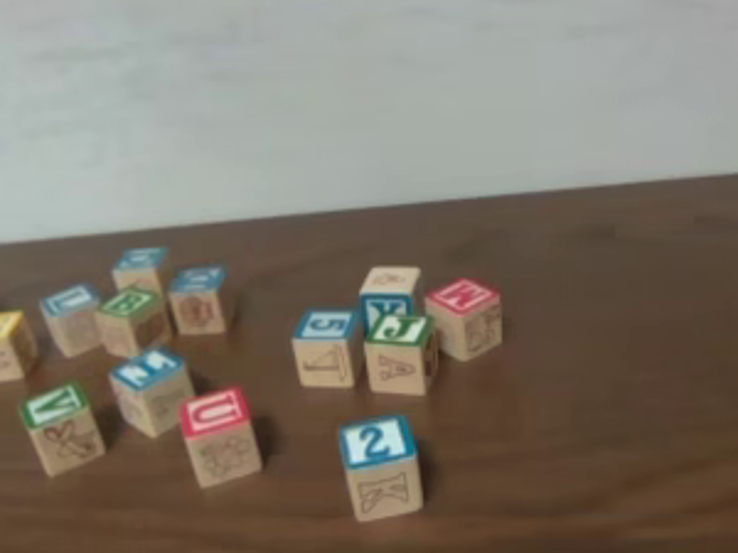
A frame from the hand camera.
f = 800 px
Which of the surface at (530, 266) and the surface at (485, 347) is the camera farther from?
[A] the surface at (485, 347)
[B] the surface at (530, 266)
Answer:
B
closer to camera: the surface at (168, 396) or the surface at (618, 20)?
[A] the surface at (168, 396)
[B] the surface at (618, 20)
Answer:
A
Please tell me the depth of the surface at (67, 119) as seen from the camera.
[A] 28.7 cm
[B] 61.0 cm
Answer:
B
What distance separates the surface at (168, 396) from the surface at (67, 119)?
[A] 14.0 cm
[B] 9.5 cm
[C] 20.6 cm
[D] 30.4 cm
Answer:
D
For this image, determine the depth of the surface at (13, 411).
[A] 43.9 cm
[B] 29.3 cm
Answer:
A
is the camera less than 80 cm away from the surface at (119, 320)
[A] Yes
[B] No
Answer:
A
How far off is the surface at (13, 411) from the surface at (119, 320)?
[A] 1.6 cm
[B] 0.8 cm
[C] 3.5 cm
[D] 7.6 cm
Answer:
D
